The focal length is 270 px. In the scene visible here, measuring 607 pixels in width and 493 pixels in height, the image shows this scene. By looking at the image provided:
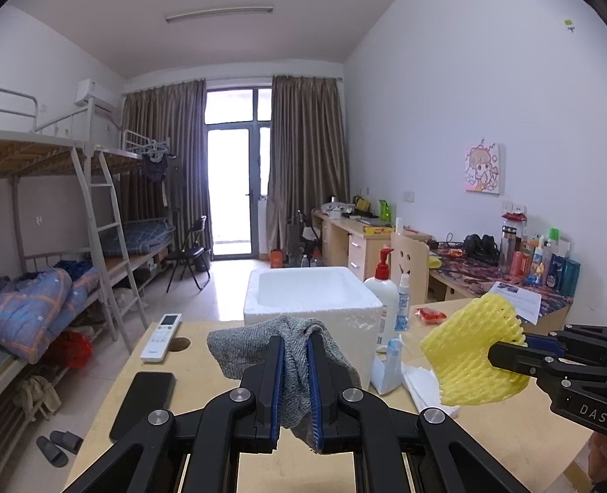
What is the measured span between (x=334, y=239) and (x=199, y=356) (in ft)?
7.473

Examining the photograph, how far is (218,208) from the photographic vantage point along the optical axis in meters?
3.767

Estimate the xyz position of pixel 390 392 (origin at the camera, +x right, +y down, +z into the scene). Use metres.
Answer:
(0.141, 0.230, 0.363)

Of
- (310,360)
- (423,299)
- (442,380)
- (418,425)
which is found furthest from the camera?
(423,299)

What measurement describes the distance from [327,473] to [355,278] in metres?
0.296

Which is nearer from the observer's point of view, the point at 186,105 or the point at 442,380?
the point at 442,380

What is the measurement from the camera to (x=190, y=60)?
2936mm

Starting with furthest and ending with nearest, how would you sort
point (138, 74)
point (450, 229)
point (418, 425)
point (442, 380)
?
point (138, 74), point (450, 229), point (442, 380), point (418, 425)

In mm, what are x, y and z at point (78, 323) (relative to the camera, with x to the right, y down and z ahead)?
(-1876, 581, 1562)

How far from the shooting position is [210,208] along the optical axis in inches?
146.32

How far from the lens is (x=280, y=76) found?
3335mm

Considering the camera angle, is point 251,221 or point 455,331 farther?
point 251,221

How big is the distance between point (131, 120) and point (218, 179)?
1739 millimetres

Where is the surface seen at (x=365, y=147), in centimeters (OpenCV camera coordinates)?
(76.2, -123.3, 307.1)

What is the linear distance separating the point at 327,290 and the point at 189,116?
377.2cm

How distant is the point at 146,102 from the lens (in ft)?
10.014

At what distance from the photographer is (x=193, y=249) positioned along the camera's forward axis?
296.8 centimetres

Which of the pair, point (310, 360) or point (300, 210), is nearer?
point (310, 360)

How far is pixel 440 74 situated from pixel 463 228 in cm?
117.5

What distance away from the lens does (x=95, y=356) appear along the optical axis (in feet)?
4.357

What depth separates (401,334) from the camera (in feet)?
1.770

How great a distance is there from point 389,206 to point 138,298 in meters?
2.446

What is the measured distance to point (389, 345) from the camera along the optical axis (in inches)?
13.98
